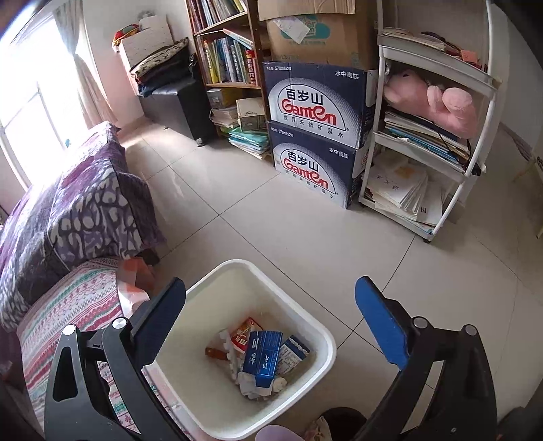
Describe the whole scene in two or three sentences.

A pale basin holding a few small items, including a blue one, sits in the foreground near the gripper's dark fingers. Behind it, stacked boxes stand between a bookcase and a white shelf unit that holds papers and a pink plush toy. On the left, patterned fabric is spread out beside a bright window with a curtain.

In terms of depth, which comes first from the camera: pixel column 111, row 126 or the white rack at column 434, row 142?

the white rack at column 434, row 142

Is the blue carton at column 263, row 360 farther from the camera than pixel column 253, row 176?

no

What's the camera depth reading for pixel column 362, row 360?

0.407 m

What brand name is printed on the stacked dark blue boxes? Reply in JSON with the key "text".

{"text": "GamGo"}

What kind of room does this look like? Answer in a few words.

A cluttered room in a home

